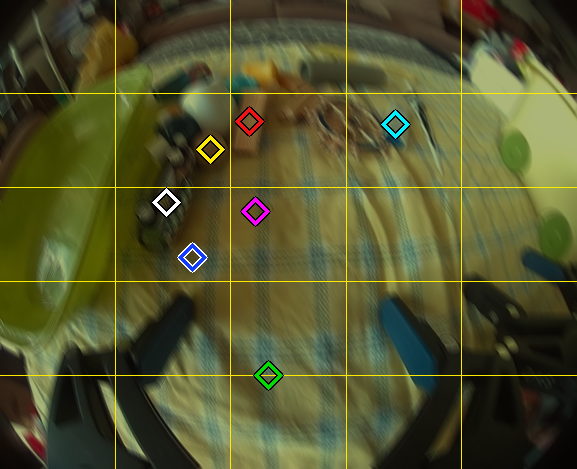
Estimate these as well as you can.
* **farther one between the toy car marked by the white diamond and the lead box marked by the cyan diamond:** lead box
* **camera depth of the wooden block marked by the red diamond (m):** 0.141
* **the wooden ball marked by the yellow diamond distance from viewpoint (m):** 0.130
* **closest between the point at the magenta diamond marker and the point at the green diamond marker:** point at the green diamond marker
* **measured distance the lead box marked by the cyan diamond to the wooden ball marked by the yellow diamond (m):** 0.150
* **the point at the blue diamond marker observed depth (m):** 0.117
